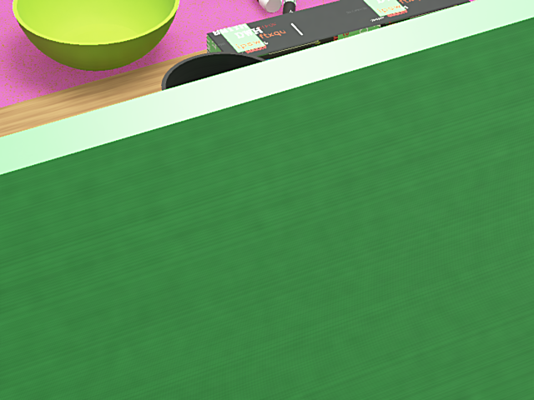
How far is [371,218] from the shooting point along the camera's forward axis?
72.2cm

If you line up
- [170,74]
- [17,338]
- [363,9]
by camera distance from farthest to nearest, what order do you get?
[363,9] → [170,74] → [17,338]

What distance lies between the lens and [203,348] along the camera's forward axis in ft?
2.346

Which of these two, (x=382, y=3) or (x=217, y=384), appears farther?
(x=382, y=3)

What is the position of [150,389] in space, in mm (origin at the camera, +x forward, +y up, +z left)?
(713, -70, 43)

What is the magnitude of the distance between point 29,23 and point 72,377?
873mm

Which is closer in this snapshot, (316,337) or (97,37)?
(316,337)

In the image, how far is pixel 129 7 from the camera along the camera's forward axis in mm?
1570

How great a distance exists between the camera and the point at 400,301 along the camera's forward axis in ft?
2.472

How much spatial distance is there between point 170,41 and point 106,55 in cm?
9.3

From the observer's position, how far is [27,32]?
149.0 centimetres

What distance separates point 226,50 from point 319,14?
0.088 meters

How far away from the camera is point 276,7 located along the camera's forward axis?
1590 mm

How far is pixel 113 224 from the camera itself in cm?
66.3

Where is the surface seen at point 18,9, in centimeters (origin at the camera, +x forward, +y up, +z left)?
(151.8, 14.9, 19.4)

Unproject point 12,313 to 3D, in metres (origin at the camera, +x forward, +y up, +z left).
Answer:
(0.662, -0.039, 0.087)

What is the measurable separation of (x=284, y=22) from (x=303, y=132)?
0.823 m

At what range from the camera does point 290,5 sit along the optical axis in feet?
5.189

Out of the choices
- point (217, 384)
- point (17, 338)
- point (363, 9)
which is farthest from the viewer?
point (363, 9)

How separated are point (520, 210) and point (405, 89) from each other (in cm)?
9.2

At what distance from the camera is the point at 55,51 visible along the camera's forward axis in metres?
1.483

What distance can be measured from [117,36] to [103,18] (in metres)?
0.025
